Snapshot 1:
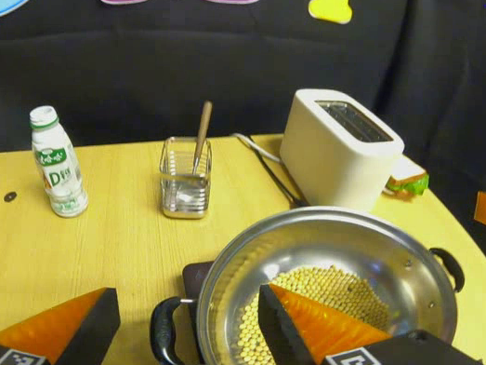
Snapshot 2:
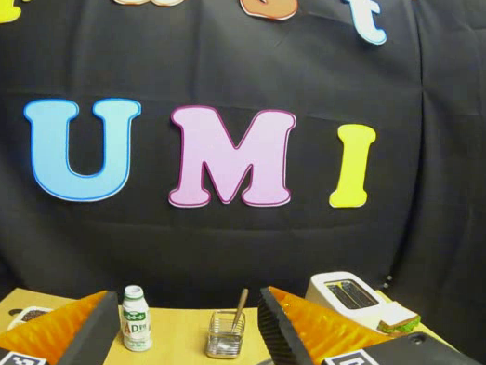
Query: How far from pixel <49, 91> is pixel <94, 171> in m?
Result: approx. 0.285 meters
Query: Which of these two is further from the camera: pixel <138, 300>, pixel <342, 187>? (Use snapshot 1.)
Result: pixel <342, 187>
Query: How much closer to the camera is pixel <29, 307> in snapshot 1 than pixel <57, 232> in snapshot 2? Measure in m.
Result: 0.428 meters
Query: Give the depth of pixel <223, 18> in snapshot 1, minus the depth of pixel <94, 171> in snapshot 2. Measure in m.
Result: -0.165 meters
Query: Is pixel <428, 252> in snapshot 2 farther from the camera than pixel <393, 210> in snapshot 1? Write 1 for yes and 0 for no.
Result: 1
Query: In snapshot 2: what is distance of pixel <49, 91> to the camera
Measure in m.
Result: approx. 0.639 meters
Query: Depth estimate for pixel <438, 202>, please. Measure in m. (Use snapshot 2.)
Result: approx. 1.007 meters
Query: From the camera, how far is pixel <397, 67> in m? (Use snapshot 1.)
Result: approx. 0.827 meters
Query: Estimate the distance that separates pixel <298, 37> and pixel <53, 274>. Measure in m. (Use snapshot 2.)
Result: approx. 1.103 meters
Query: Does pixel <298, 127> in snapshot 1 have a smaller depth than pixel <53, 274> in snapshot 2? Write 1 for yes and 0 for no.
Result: 1
